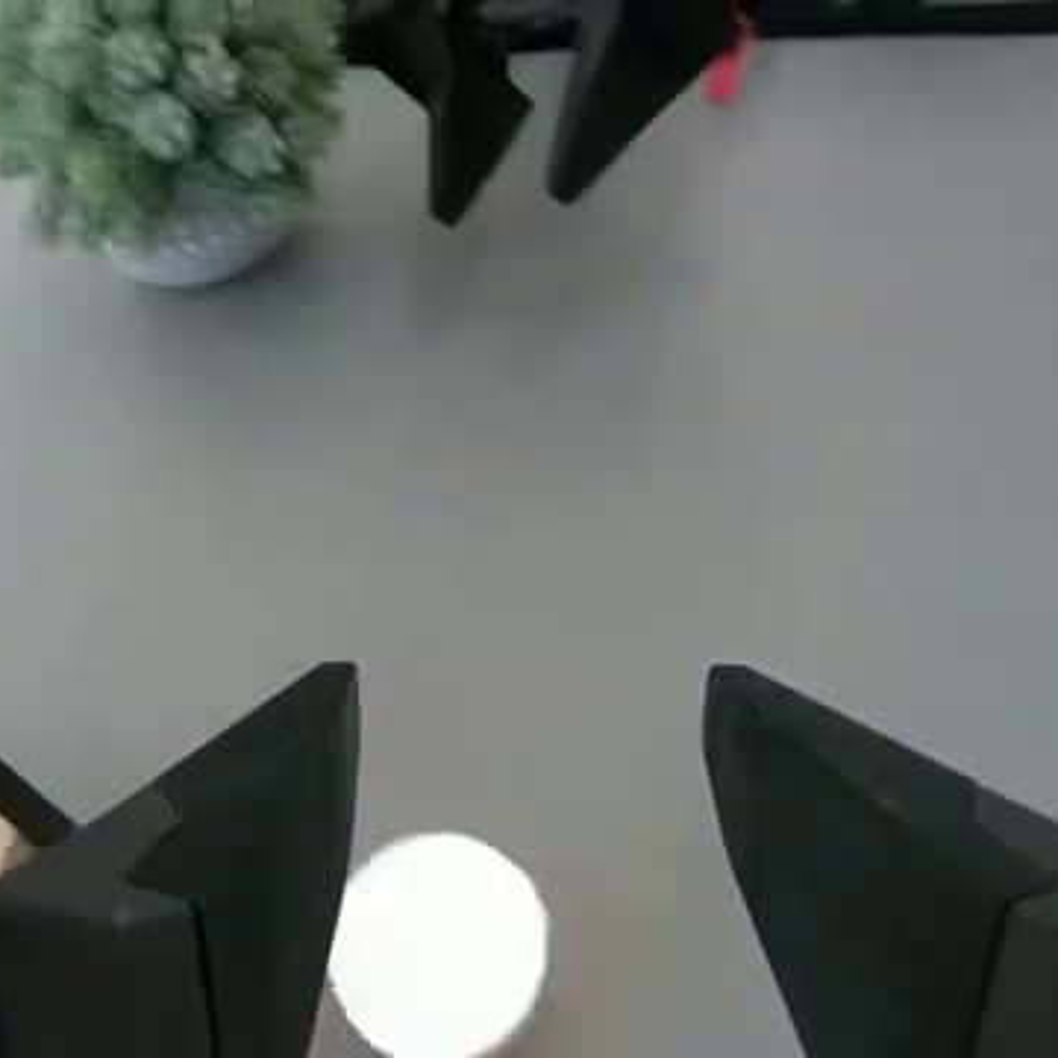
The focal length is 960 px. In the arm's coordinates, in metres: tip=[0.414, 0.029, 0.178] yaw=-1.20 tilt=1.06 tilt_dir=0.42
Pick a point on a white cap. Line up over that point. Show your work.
White cap: pixel (442, 941)
Where the gripper would land: (546, 972)
Gap right in the picture ~ -0.021 m
Gap up in the picture ~ 0.006 m
Picture right, in the arm's axes = (cos(yaw), sin(yaw)) = (cos(-1.20), sin(-1.20)) = (0.362, -0.932)
Picture up, in the arm's axes = (-sin(yaw), cos(yaw)) = (0.932, 0.362)
Move = gap right * picture right + gap up * picture up = -0.021 * (0.362, -0.932) + 0.006 * (0.932, 0.362) = (-0.002, 0.022) m
Target = tip + move = (0.414, 0.029) + (-0.002, 0.022) = (0.412, 0.051) m
Distance to move = sqrt((-0.002)**2 + 0.022**2) = 0.022 m
Lined up before moving (within 0.02 m)? 0.022 >= 0.02, so no
